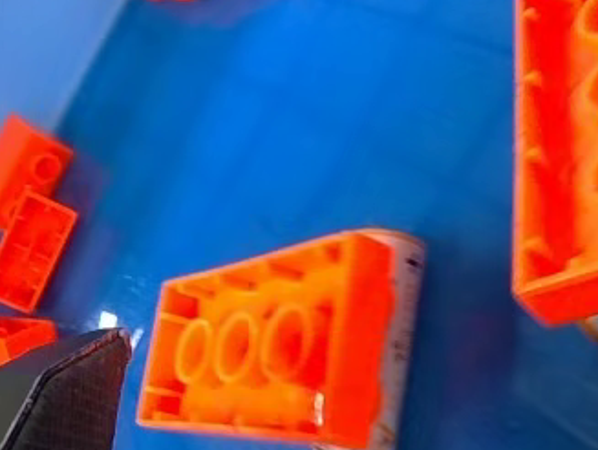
**Question:** Guess how far the point at <593, 397> is from the lens. Report lengths in centimetres. Round it.
**Answer:** 11

**Question:** Report the depth value at the point at <189, 112>. Report lengths in centimetres. Round it.
**Answer:** 21

**Question:** In this picture, how far from the camera is the point at <317, 434>? Report lengths in centimetres. Round it.
**Answer:** 11

**Question:** How long would a straight line from the point at <59, 236> to the point at <68, 139> be? Report lengths in centimetres. Round it.
**Answer:** 4

**Question:** Determine whether the point at <26, 74> or the point at <297, 419> is closer to the camera.
**Answer:** point at <297, 419>

